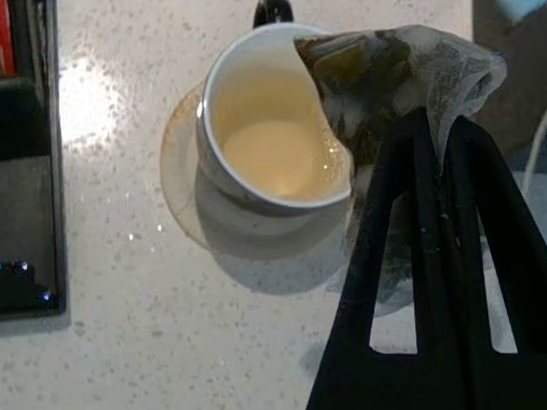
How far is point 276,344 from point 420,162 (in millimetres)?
299

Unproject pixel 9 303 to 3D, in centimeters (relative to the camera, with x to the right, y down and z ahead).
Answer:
(-13.2, 5.0, 38.1)

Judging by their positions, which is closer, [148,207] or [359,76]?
[359,76]

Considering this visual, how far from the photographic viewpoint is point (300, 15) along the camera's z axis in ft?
1.458

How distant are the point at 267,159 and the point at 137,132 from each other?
75 mm

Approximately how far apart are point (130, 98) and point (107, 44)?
34 millimetres

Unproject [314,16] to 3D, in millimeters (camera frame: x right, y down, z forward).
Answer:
(27, -121, 447)

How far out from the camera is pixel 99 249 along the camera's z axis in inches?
15.62

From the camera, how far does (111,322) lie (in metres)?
0.390

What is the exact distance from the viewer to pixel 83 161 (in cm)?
40.4

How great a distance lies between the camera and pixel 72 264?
39.3 centimetres

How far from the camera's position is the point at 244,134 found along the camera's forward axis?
0.396 metres

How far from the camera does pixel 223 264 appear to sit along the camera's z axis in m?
0.407

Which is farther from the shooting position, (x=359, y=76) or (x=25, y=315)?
(x=25, y=315)

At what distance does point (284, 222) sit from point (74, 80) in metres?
0.142

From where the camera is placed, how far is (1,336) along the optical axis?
1.244 ft

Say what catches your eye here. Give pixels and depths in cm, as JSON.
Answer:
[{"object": "tea bag", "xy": [395, 83], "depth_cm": 14.2}]

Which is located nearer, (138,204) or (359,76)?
(359,76)
